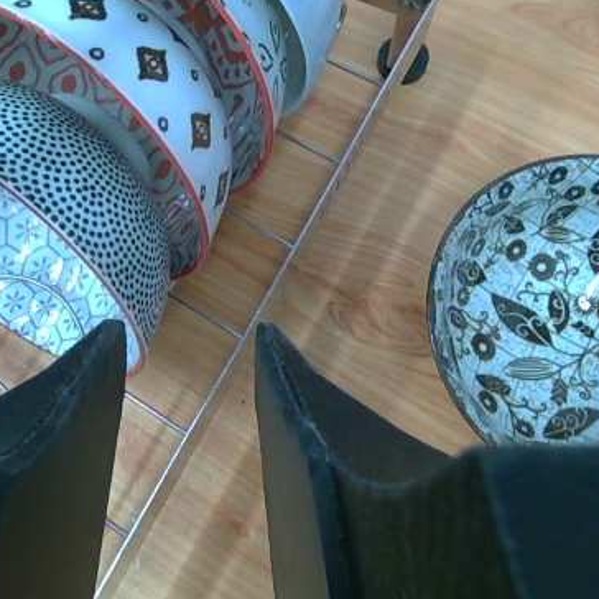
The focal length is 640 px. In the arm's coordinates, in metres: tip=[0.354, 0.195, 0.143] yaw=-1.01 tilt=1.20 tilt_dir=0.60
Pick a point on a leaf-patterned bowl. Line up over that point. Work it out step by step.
Leaf-patterned bowl: at (588, 282)
Going straight down, the gripper lands at: (231, 400)
Error right in the image ≈ 0.145 m
Error up in the image ≈ 0.043 m
Image right, in the arm's axes = (cos(yaw), sin(yaw)) = (cos(-1.01), sin(-1.01)) = (0.532, -0.847)
Image up, in the arm's axes = (-sin(yaw), cos(yaw)) = (0.847, 0.532)
Move = error right × image right + error up × image up = 0.145 × (0.532, -0.847) + 0.043 × (0.847, 0.532) = (0.114, -0.100) m
Target = tip + move = (0.354, 0.195) + (0.114, -0.100) = (0.468, 0.095) m
Length of the move = √(0.114² + (-0.100)²) = 0.152 m
Already lined up (within 0.02 m)? 0.152 ≥ 0.02, so no
